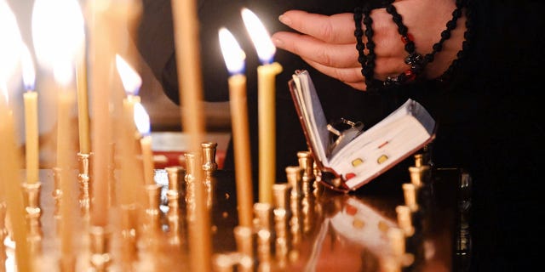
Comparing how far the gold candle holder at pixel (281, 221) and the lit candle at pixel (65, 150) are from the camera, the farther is the gold candle holder.
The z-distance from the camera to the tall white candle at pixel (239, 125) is 23.3 inches.
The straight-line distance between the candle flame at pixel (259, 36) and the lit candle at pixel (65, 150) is 5.4 inches.
